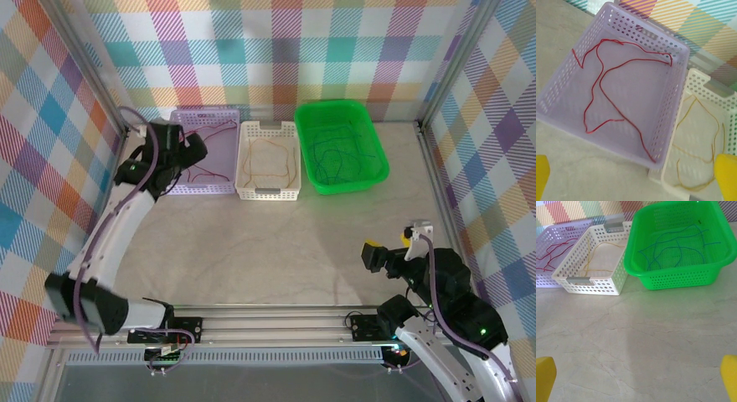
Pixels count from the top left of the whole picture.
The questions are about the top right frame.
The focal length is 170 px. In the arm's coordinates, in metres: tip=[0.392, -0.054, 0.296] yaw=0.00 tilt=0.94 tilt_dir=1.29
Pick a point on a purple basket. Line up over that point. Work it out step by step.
Purple basket: at (561, 89)
Spot straight below the gripper: (583, 173)
Offset right in the image ≈ -0.065 m
Offset up in the image ≈ 0.170 m
Image right, in the arm's axes = (cos(yaw), sin(yaw)) = (cos(0.00), sin(0.00)) = (1.000, 0.000)
Image up, in the arm's axes = (-sin(yaw), cos(yaw)) = (0.000, 1.000)
Move = offset right × image right + offset up × image up = -0.065 × (1.000, 0.000) + 0.170 × (0.000, 1.000) = (-0.065, 0.170) m
Goal = tip + move = (0.392, -0.054) + (-0.065, 0.170) = (0.327, 0.116) m
Length of the move = √((-0.065)² + 0.170²) = 0.182 m
Already lined up (within 0.02 m)? 0.182 ≥ 0.02, so no
